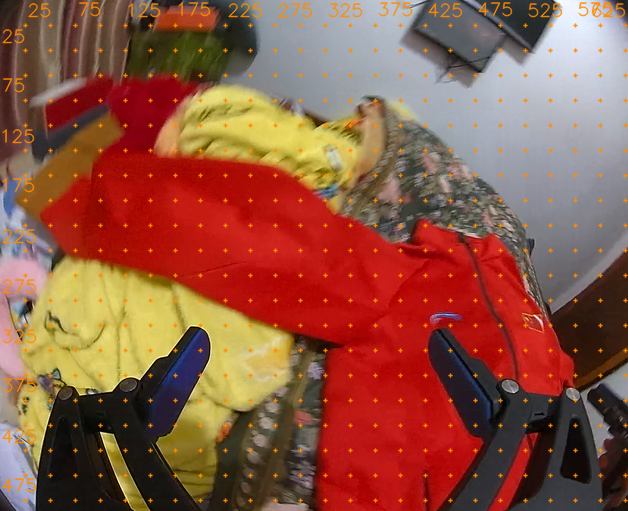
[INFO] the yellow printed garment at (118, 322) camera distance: 7.0 inches
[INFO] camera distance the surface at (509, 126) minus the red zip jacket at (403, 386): 27.9 inches
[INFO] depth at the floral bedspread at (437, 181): 21.1 inches
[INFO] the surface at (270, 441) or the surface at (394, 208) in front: the surface at (270, 441)
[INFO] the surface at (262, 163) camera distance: 12.0 inches
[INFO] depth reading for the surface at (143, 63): 31.5 inches
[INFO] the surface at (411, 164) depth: 19.1 inches
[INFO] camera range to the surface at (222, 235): 9.9 inches
